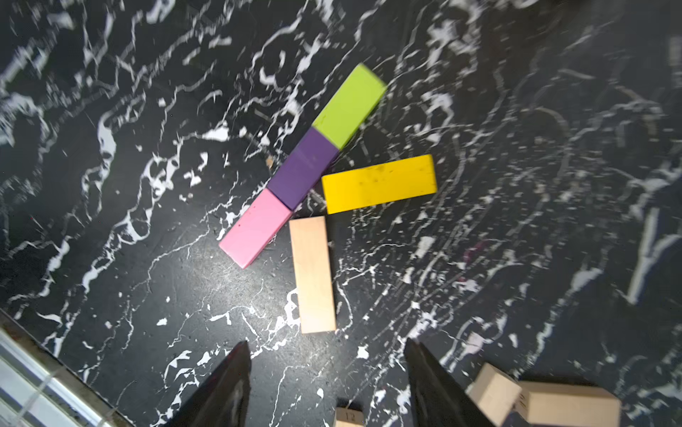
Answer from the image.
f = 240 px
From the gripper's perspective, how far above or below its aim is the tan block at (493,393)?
12.3 cm down.

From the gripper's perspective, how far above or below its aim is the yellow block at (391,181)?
2.5 cm up.

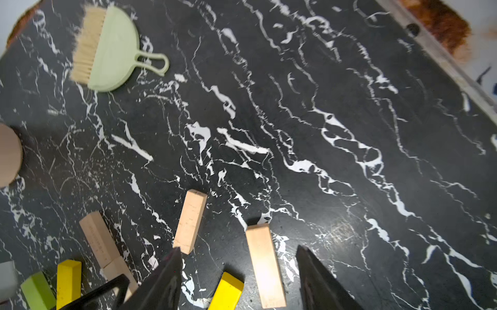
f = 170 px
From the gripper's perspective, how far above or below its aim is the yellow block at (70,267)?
17.3 cm down.

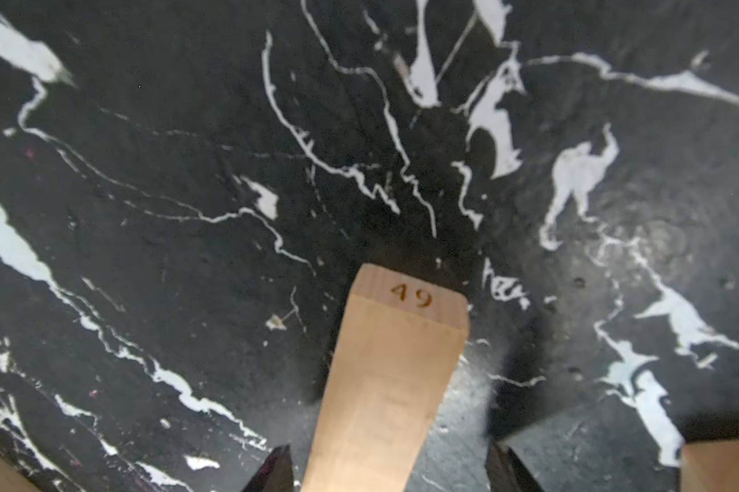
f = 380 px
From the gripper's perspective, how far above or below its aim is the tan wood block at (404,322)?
4.2 cm up.

